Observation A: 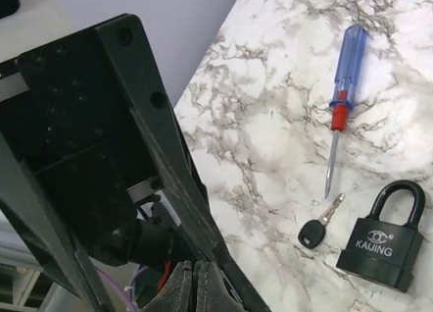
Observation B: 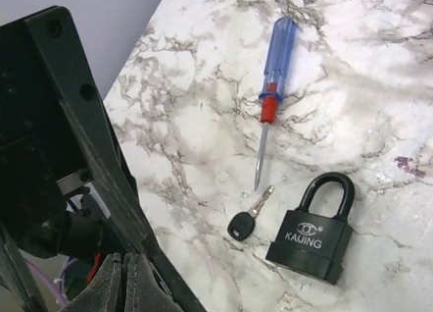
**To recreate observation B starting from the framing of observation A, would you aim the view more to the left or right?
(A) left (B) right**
B

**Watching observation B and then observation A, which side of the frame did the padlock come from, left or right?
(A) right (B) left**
B

